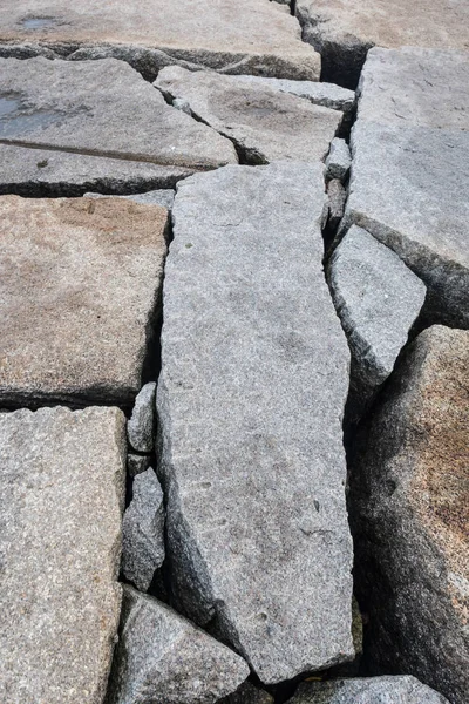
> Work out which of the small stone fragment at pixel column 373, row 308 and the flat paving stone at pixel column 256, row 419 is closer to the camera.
the flat paving stone
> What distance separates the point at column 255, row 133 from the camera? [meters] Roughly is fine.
approx. 3.56 meters
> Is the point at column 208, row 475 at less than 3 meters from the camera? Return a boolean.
true
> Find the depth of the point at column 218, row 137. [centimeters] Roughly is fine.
approx. 347 centimeters
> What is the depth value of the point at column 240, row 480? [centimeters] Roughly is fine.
approx. 225 centimeters
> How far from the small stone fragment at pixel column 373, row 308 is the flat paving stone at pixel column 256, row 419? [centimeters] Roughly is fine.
approx. 64 centimeters
